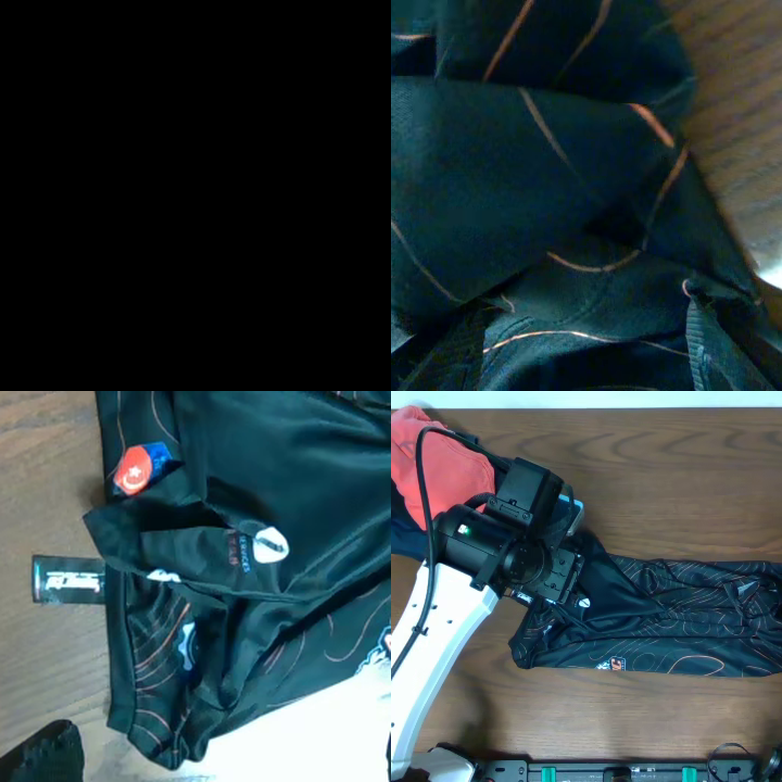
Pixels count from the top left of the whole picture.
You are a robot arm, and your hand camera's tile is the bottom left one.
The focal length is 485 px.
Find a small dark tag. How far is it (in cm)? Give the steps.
Location: (67, 580)
Edge pixels: (31, 579), (104, 579)
Span in the image = 104 - 31 = 73 px
Physical span ≈ 4.6 cm
Depth = focal length × physical span / span in the image = 485 × 4.6 / 73 = 30.6 cm
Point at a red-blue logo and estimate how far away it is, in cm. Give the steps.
Location: (142, 470)
Edge pixels: (113, 484), (167, 447)
Span in the image = √((167 - 113)² + (484 - 447)²) = 65 px
Physical span ≈ 3.9 cm
Depth = focal length × physical span / span in the image = 485 × 3.9 / 65 = 29.1 cm
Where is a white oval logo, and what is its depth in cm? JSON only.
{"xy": [266, 544], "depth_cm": 27.1}
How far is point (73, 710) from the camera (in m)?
0.324
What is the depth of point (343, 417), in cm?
29.9
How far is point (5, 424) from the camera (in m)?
0.298
